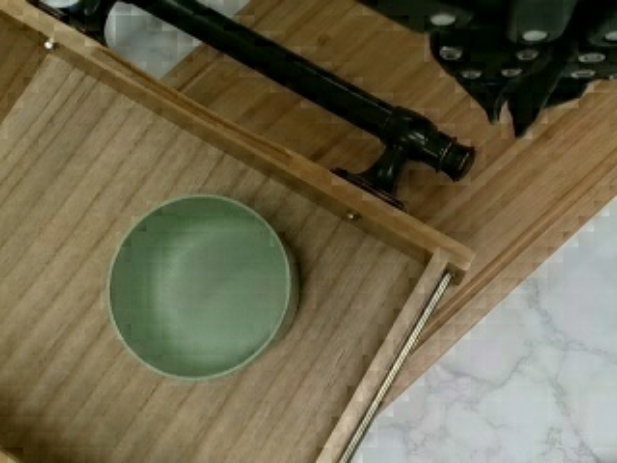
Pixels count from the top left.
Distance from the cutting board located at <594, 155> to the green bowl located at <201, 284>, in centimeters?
29.4 centimeters
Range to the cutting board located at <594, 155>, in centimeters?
I'd estimate 43.0 centimeters.
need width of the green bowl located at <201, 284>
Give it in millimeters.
Somewhere near 115 millimeters.
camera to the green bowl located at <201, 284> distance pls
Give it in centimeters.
Roughly 41.5 centimeters.
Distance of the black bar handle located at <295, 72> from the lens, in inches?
It's about 14.6 inches away.
